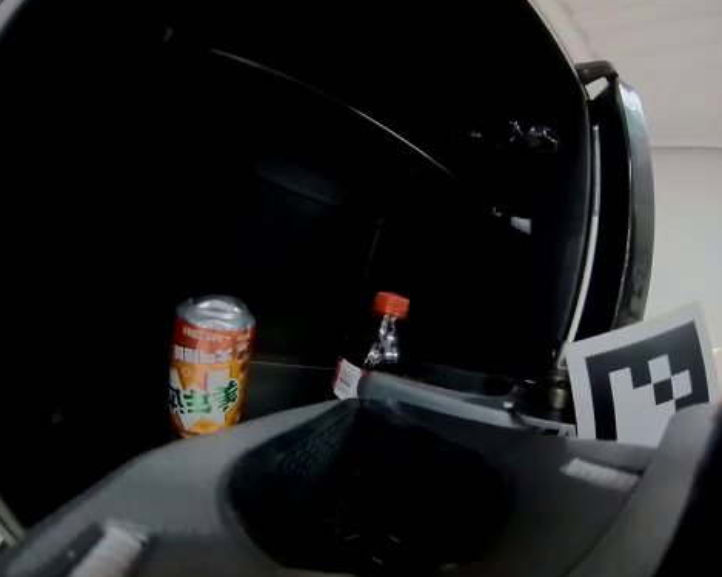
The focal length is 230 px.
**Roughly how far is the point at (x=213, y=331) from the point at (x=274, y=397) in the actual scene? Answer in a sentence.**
The actual distance between the point at (x=213, y=331) and the point at (x=274, y=397) is close to 288 mm.

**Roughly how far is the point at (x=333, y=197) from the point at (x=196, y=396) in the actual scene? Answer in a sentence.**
The actual distance between the point at (x=333, y=197) and the point at (x=196, y=396) is close to 328 mm.

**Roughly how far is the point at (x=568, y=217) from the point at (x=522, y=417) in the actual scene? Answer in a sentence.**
The actual distance between the point at (x=568, y=217) and the point at (x=522, y=417) is close to 188 mm.

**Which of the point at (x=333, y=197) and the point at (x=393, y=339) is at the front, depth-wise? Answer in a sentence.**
Checking the point at (x=333, y=197) against the point at (x=393, y=339), the one with less depth is the point at (x=393, y=339).

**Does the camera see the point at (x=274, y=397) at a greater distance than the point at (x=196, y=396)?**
Yes.

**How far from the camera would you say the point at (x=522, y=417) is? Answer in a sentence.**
The depth at the point at (x=522, y=417) is 84 mm.

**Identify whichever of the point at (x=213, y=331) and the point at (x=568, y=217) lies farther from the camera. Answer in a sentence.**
When the point at (x=213, y=331) and the point at (x=568, y=217) are compared by camera distance, the farther is the point at (x=568, y=217).

